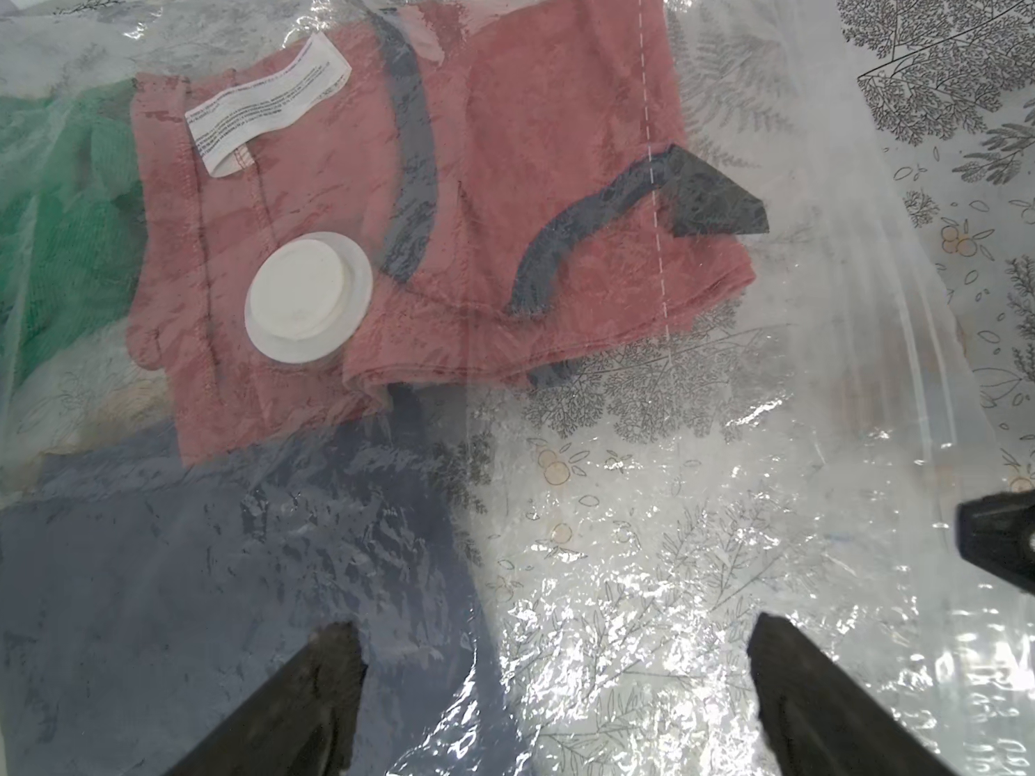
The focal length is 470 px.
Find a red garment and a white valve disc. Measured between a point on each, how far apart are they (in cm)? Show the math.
Red garment: pixel (523, 170), depth: about 20.6 cm
White valve disc: pixel (309, 299), depth: about 18.0 cm
Gap in the image plane: about 9.8 cm
Depth gap = 20.6 - 18.0 = 2.6 cm
Straight-line distance = sqrt(gap in the image plane^2 + depth gap^2) = sqrt(9.8^2 + 2.6^2) = 10.1 cm
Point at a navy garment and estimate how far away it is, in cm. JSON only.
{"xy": [196, 603], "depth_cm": 19.8}
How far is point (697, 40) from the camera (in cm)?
25.0
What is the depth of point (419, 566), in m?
0.200
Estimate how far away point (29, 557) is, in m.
0.203
